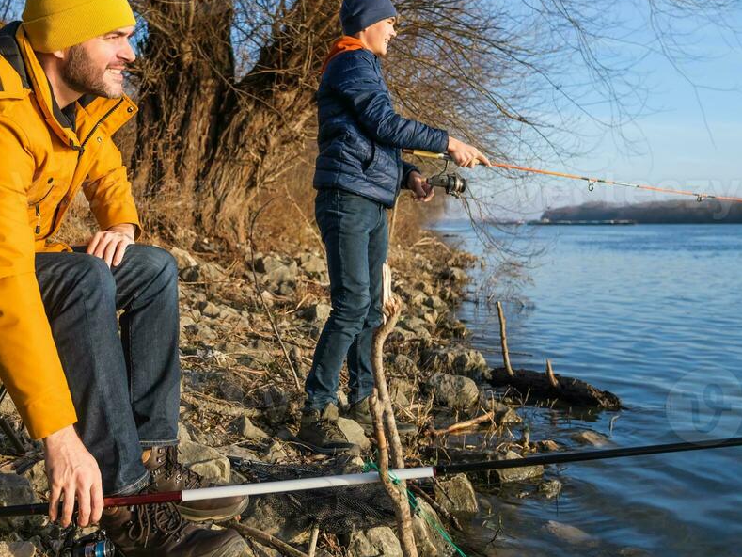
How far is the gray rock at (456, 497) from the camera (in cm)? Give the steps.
Endpoints: (434, 493), (476, 493)
True size ≈ 18.0 cm
Size in pixels = 476 − 434 = 42 px
Focal length ≈ 840 px
Distance = focal length × true size ÷ size in pixels = 840 × 18.0 ÷ 42 = 360.0 cm
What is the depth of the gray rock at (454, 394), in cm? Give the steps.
Endpoints: (429, 388), (479, 395)
True size ≈ 30.6 cm
Size in pixels = √((479 − 429)² + (395 − 388)²) = 50 px
Distance = focal length × true size ÷ size in pixels = 840 × 30.6 ÷ 50 = 514.1 cm
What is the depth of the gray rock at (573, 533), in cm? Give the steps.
Endpoints: (546, 523), (594, 540)
True size ≈ 21.5 cm
Size in pixels = √((594 − 546)² + (540 − 523)²) = 51 px
Distance = focal length × true size ÷ size in pixels = 840 × 21.5 ÷ 51 = 354.1 cm
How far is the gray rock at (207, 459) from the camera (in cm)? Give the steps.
Endpoints: (180, 441), (231, 479)
True size ≈ 23.2 cm
Size in pixels = √((231 − 180)² + (479 − 441)²) = 64 px
Distance = focal length × true size ÷ size in pixels = 840 × 23.2 ÷ 64 = 304.5 cm
